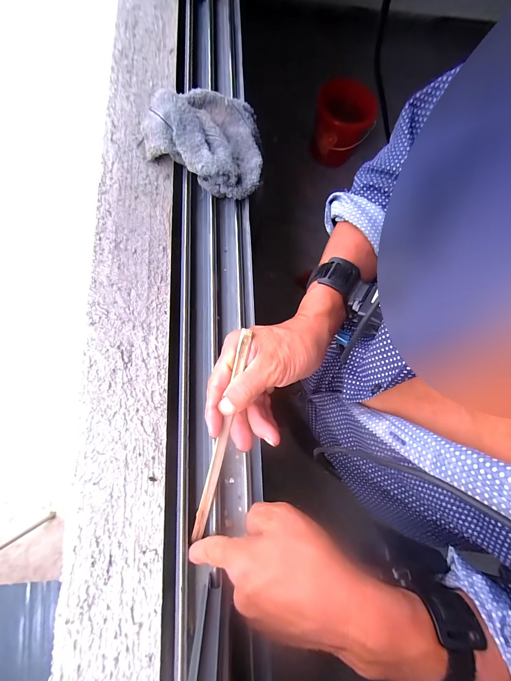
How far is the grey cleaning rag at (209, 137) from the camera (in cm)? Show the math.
Edges: (143, 142), (260, 142)
Actual span ≈ 15.4 cm
Span in pixels = 260 - 143 = 117 px
Focal length ≈ 280 px
Depth = focal length * actual span / span in pixels = 280 * 15.4 / 117 = 36.9 cm
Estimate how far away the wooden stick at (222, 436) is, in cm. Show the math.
Edges: (248, 328), (197, 540)
Actual span ≈ 20.5 cm
Span in pixels = sqrt((248 - 197)^2 + (540 - 328)^2) = 218 px
Depth = focal length * actual span / span in pixels = 280 * 20.5 / 218 = 26.3 cm
